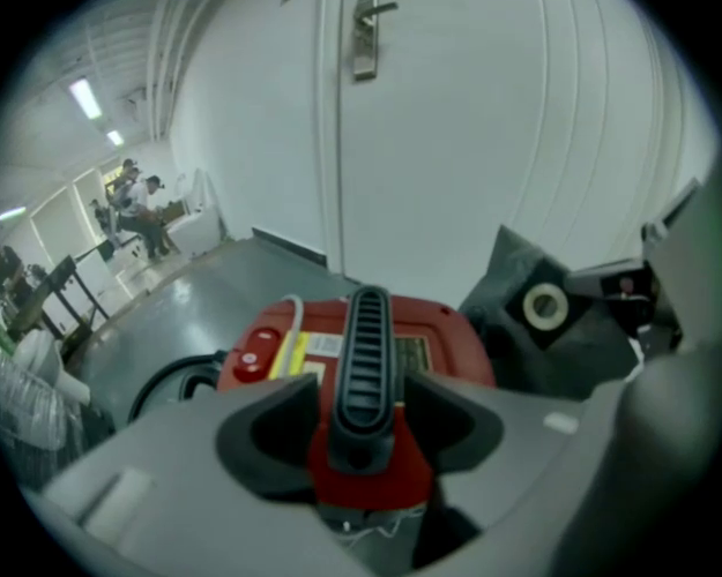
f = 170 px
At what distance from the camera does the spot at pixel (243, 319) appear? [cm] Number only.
66.9

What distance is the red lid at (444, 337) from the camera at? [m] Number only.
0.145

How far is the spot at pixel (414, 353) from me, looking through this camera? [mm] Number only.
137

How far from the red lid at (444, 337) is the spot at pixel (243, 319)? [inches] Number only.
31.2

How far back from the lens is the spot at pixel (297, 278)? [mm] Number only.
883

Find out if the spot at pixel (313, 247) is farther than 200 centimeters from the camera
No

